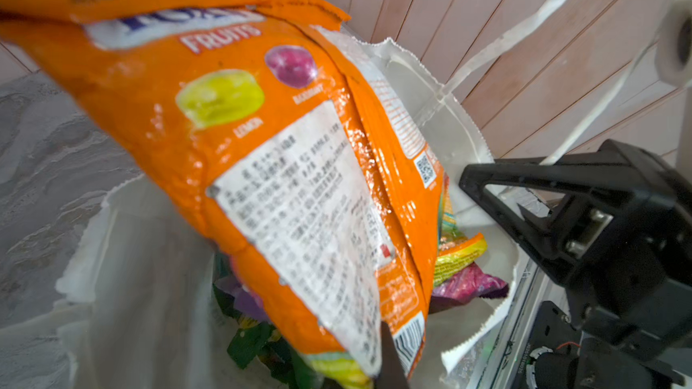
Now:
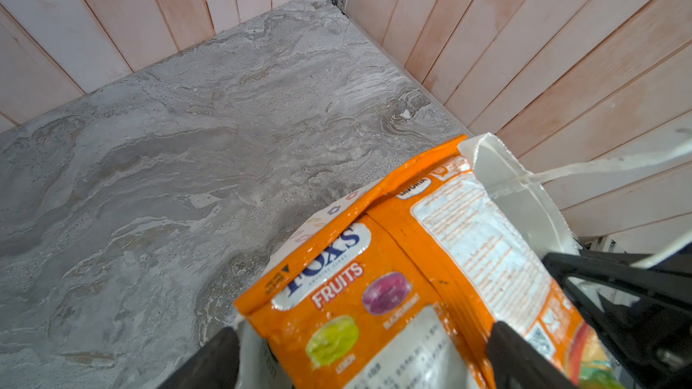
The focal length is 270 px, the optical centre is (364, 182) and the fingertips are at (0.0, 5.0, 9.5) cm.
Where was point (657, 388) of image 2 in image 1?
[567, 281]
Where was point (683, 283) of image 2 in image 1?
[581, 169]
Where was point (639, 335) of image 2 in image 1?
[548, 234]
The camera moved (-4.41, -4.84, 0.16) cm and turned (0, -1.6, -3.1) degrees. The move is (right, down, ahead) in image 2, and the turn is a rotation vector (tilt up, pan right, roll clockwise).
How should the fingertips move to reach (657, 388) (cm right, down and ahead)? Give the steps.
Match in image 1: (567, 281)
Lens distortion: small
Without the rotation = (567, 281) rotated by (0, 1.6, 3.1) degrees = (573, 294)
Disparity in y = 294 - 388 = -94 px
Pixels from centre = 294 - 182 = 112 px
Depth = (focal length * move down - pixels from centre * move ahead) / disparity = (270 * (-4.84) - 112 * 0.16) / (-94) = (-1306.8 - 17.92) / (-94) = -1324.72 / (-94) = 14.1 cm
Right of the camera: about 15.4 cm
Down from the camera: about 10.1 cm
From the fingertips = (right, down, depth) - fingertips = (15.4, 10.1, 14.1) - (0.0, 5.0, 9.5) = (15.4, 5.1, 4.6) cm
Would closing now pinch that exact spot? no
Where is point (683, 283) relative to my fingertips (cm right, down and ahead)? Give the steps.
Match in image 1: (581, 169)
Lens distortion: small
Without the rotation = (581, 169) rotated by (0, 1.6, 3.1) degrees = (594, 181)
Disparity in y = 181 - 283 = -102 px
Pixels from centre = 181 - 182 = -1 px
Depth = (focal length * move down - pixels from centre * move ahead) / disparity = (270 * (-4.84) - (-1) * 0.16) / (-102) = (-1306.8 - (-0.16)) / (-102) = -1306.64 / (-102) = 12.8 cm
Right of the camera: about 15.2 cm
Down from the camera: about 4.4 cm
From the fingertips = (right, down, depth) - fingertips = (15.2, 4.4, 12.8) - (0.0, 5.0, 9.5) = (15.2, -0.6, 3.3) cm
Would closing now pinch that exact spot? no
